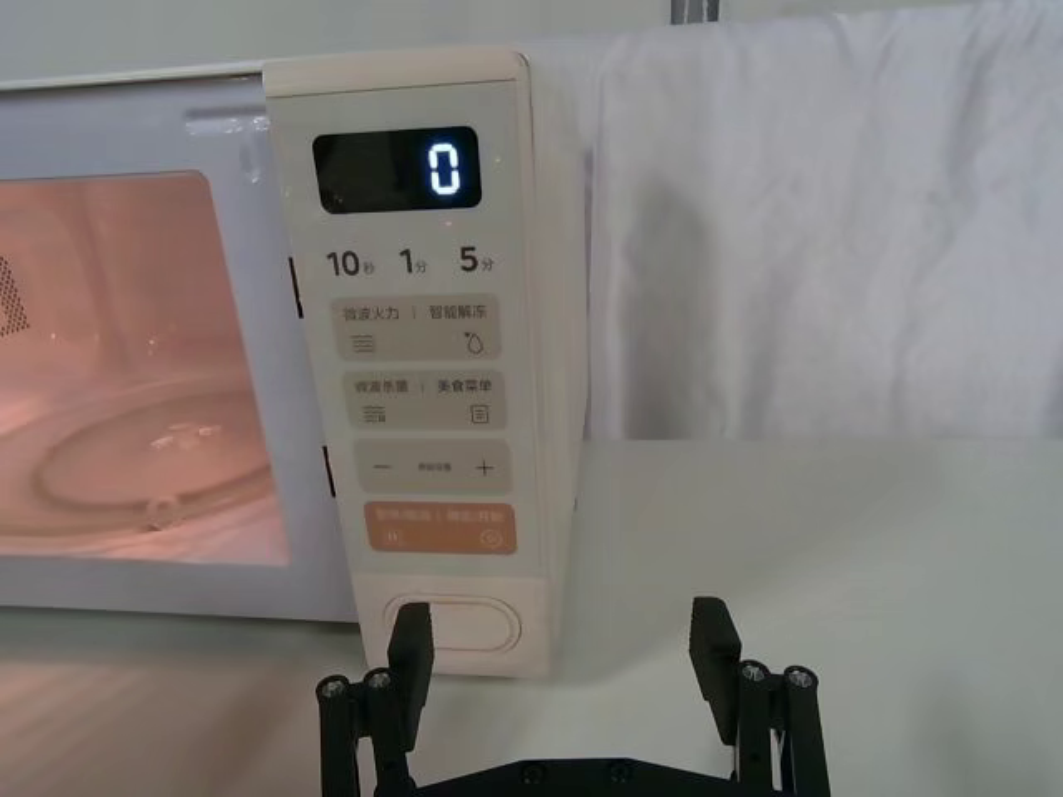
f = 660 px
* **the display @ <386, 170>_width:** 2.3 centimeters
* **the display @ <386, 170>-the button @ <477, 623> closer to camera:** the display
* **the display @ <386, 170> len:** 5.2 centimeters
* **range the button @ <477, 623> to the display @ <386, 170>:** 17.8 centimeters
